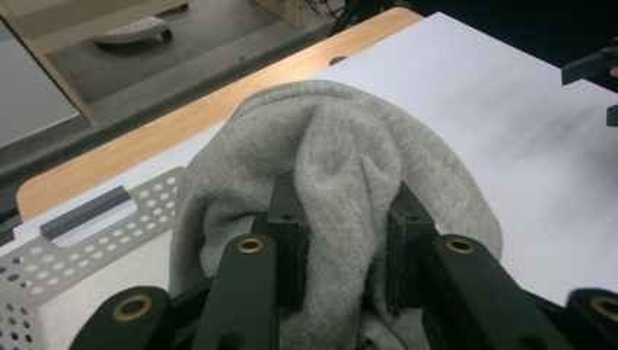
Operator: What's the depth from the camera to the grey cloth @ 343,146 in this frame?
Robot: 93 mm
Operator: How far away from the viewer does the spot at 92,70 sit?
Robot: 1654 mm
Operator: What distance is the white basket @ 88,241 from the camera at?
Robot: 320 mm
